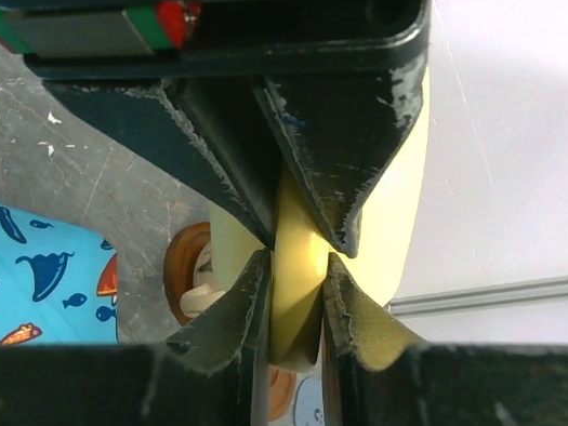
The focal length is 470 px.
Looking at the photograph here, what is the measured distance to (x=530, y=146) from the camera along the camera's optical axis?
64.9 cm

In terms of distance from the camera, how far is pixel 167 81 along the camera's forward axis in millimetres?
69

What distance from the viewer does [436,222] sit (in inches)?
30.43

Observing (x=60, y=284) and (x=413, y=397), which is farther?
(x=60, y=284)

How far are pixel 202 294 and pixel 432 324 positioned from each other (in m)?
0.600

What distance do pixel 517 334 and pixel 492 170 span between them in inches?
10.88

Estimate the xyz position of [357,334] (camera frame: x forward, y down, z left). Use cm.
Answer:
(8.1, 2.1, -1.3)

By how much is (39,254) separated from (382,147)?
251 mm

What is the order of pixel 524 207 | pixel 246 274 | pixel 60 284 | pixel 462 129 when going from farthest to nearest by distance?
pixel 524 207
pixel 462 129
pixel 60 284
pixel 246 274

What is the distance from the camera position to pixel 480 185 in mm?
707

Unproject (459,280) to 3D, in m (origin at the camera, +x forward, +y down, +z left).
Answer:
(0.835, 0.122, -0.319)

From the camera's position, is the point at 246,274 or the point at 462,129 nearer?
the point at 246,274

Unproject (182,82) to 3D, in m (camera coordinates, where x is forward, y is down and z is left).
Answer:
(0.071, -0.020, 0.015)

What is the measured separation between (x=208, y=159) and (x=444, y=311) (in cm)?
84.5

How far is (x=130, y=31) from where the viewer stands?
6.1 cm

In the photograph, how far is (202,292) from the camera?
375mm

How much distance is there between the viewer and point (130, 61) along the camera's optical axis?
6.6 centimetres

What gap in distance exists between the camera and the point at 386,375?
0.043 meters

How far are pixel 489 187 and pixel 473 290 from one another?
223 mm

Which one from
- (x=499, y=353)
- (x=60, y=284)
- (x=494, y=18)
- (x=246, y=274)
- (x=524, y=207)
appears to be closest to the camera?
(x=499, y=353)

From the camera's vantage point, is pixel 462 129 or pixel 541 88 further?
pixel 462 129

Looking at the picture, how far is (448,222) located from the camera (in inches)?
30.17

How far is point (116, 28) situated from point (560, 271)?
0.862m
